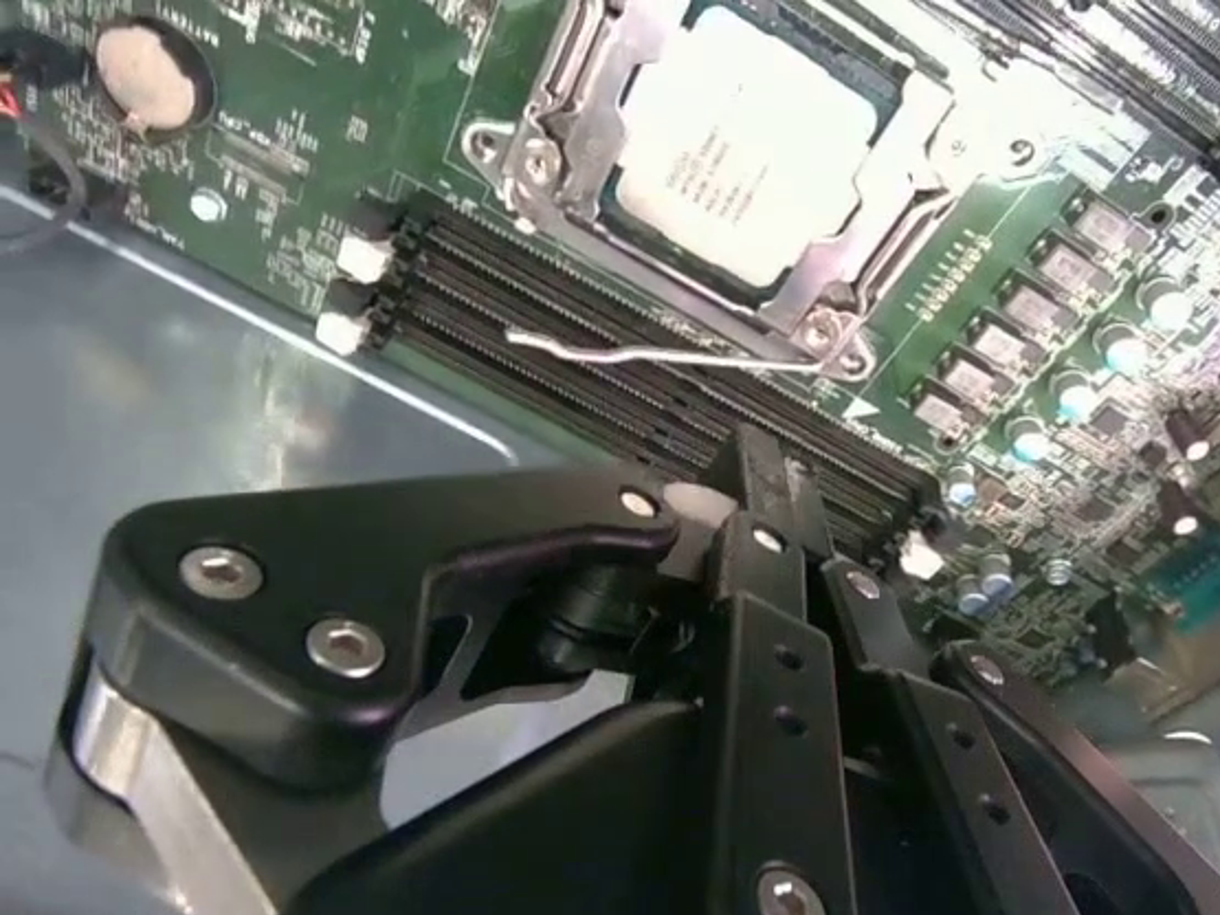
Estimate the camera's range to the cpu at x=737, y=155. (in centimetres) Answer in JSON. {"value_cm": 17.2}
Judging by the image, how wide do you think the cpu at x=737, y=155 is? (in centimetres) Answer in JSON. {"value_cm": 4.9}
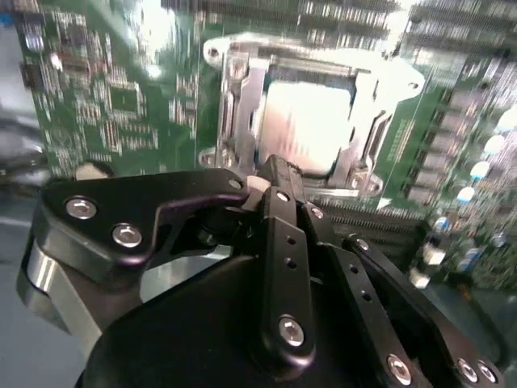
Estimate the camera's range to the cpu at x=303, y=125. (in centimetres) Answer in JSON. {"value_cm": 15.7}
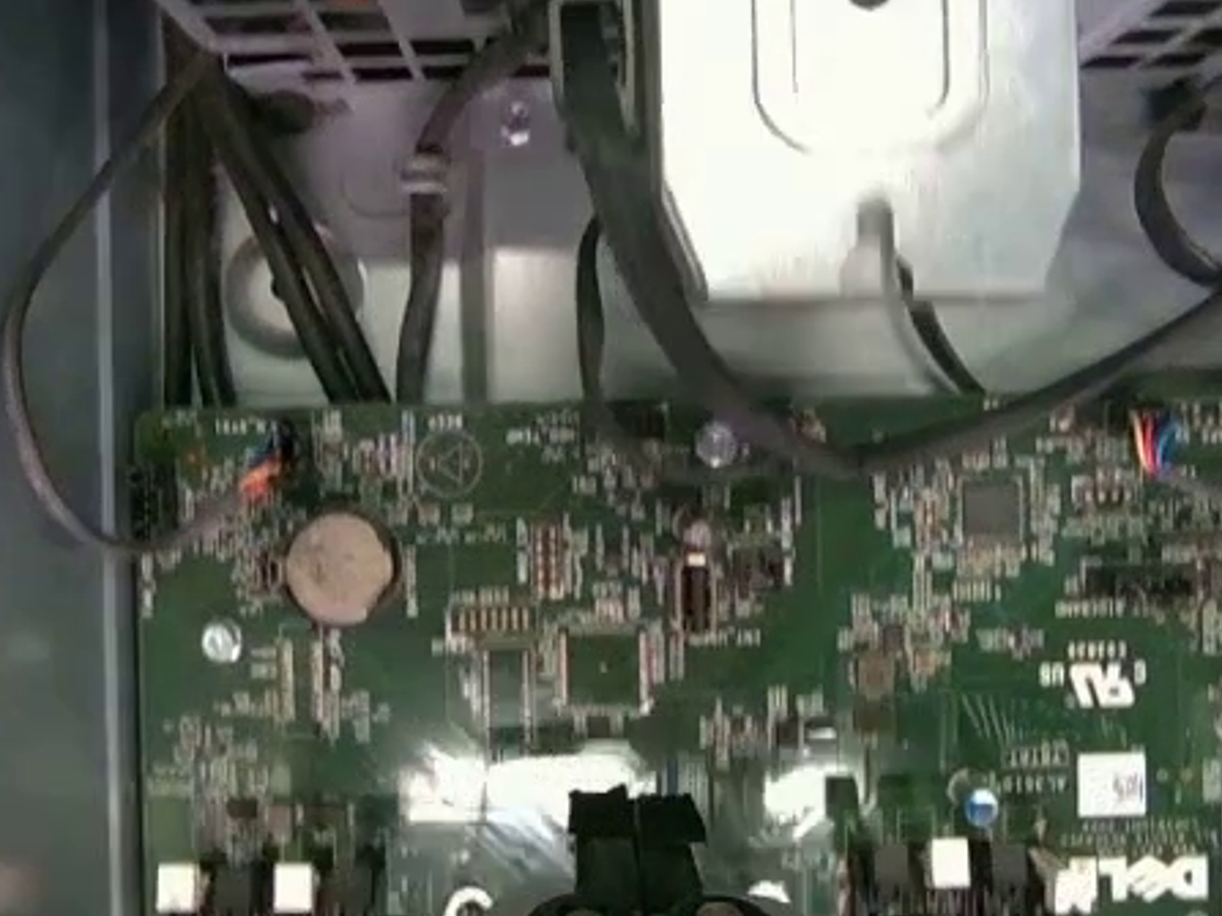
Estimate the camera's range to the bright metal drive cage at x=848, y=28. (in centimetres) Answer in JSON. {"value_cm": 12.4}
